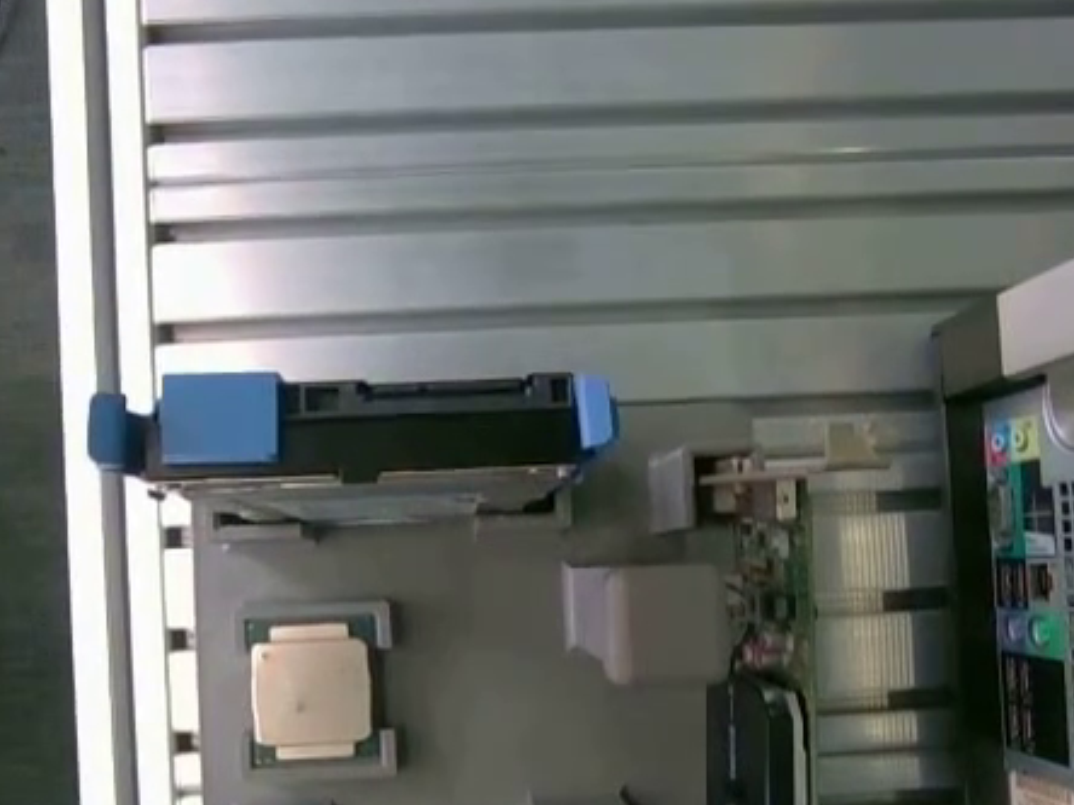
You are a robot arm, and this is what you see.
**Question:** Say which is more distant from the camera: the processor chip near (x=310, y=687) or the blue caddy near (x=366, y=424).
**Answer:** processor chip

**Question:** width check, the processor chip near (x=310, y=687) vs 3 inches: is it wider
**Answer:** No

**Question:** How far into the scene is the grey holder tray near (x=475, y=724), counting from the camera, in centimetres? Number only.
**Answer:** 36.4

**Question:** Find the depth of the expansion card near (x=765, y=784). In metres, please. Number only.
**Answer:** 0.295

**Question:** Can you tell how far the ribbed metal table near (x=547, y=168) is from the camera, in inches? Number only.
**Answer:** 14.9

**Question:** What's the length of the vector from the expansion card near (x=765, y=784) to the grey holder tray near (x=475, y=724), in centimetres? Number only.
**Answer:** 11.3

